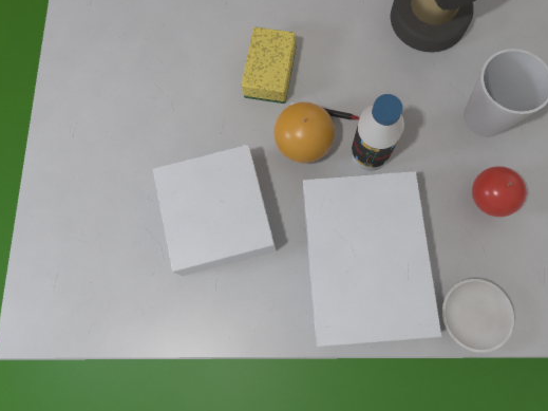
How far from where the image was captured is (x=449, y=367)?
121.6 cm

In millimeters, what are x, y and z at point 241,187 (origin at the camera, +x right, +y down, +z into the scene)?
(-38, -21, 600)

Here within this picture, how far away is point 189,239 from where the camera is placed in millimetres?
589

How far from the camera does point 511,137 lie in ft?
2.135

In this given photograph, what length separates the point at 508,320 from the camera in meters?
0.588

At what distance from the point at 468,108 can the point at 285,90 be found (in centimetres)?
23.0

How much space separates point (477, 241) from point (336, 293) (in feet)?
0.645

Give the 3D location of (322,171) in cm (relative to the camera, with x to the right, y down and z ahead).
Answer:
(6.2, -4.3, 65.3)

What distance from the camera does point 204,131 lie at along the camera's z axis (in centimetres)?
67.3

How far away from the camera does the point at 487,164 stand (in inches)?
25.37

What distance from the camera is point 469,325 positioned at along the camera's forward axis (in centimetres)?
59.9

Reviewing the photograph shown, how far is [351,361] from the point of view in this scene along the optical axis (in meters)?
1.230

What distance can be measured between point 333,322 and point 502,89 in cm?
36.1

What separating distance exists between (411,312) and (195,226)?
25.5cm

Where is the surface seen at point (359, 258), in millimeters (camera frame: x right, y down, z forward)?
(95, 58, 571)

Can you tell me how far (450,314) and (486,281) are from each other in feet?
0.184

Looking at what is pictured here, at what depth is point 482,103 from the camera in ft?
1.893
